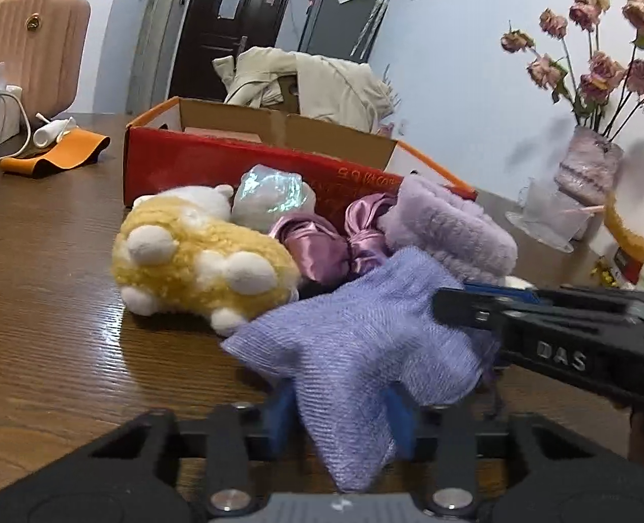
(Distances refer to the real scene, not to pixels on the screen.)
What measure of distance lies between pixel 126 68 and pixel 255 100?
246.8 centimetres

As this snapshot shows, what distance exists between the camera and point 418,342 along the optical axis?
0.16 m

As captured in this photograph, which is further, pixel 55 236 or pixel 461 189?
pixel 461 189

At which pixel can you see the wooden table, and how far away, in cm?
(40, 272), 19.6 cm

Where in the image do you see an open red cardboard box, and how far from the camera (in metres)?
(243, 160), 0.282 metres

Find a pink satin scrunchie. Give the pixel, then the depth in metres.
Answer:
(325, 247), 0.225 metres

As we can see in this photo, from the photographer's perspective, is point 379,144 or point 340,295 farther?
point 379,144

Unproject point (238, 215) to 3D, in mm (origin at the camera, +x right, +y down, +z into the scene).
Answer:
(-56, -31, 250)

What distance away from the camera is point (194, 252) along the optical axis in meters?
0.17

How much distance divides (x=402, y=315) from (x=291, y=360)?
58 millimetres

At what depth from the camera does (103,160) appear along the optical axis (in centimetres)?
38.7

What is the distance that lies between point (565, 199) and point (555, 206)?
0.13 m

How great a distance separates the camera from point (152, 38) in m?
3.22

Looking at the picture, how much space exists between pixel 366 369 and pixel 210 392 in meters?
0.07

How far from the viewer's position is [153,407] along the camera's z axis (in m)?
0.14

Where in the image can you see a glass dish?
(548, 216)

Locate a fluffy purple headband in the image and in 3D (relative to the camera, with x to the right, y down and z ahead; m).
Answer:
[451, 231], at (0.080, -0.019, 0.226)

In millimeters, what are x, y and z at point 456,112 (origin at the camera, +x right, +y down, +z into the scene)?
(542, -626, 1419)

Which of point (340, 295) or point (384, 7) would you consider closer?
point (340, 295)

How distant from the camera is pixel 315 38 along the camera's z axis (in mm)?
2688

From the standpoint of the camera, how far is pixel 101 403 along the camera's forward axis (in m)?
0.14

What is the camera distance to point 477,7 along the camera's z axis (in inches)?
50.51

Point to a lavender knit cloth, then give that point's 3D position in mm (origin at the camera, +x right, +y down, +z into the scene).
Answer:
(359, 343), at (15, 34, 153)
